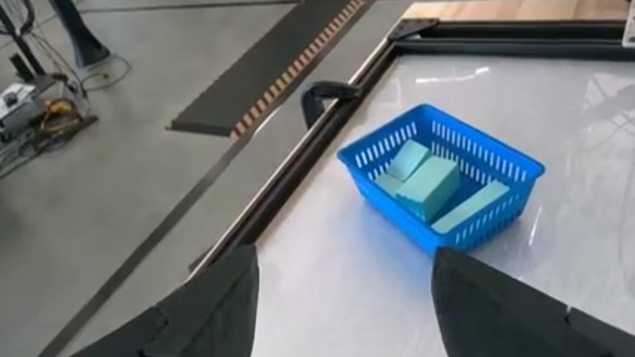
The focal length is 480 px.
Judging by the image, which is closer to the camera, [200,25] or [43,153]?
[43,153]

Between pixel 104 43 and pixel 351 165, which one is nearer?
pixel 351 165

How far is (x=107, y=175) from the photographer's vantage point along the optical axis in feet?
7.478

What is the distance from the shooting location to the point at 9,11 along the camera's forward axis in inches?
112.95

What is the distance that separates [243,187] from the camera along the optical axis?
1946 mm

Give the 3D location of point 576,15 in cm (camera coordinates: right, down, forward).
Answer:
(35.2, -22.1, 65.8)

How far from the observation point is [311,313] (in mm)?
411

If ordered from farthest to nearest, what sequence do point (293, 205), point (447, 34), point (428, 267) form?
point (447, 34), point (293, 205), point (428, 267)

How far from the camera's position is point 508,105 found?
55.8 cm

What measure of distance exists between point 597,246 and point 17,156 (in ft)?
9.839

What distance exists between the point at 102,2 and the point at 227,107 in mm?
2891

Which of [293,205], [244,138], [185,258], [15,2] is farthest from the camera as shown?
[15,2]

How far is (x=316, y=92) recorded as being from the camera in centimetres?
63.8

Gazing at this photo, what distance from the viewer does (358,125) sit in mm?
605

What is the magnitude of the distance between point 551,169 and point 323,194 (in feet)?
0.748

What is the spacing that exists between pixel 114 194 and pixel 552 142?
2.016 meters

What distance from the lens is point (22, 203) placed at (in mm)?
2285

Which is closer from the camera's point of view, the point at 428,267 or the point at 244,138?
the point at 428,267

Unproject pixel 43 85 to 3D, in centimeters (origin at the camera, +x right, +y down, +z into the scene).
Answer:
(-174.1, -59.3, 298.0)

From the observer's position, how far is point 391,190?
0.466 metres

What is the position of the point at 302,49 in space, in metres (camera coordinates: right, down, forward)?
(-0.086, -0.733, 2.735)

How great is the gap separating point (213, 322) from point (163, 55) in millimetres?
3421

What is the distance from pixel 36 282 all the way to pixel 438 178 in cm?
188.0
